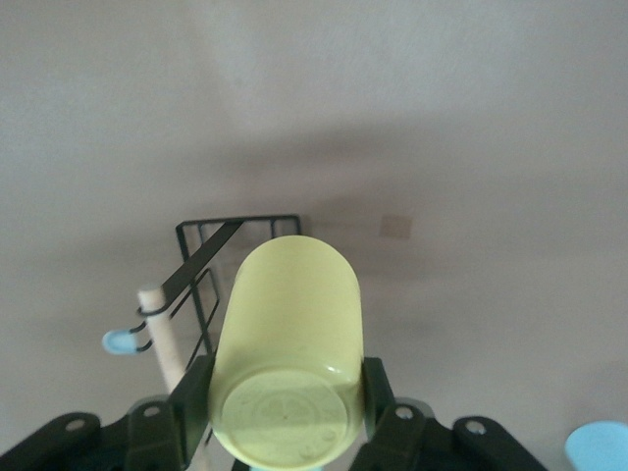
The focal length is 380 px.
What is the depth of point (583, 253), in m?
0.361
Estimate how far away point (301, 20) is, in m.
0.321
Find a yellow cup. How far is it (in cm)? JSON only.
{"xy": [287, 404], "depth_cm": 13.0}
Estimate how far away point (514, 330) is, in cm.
40.1
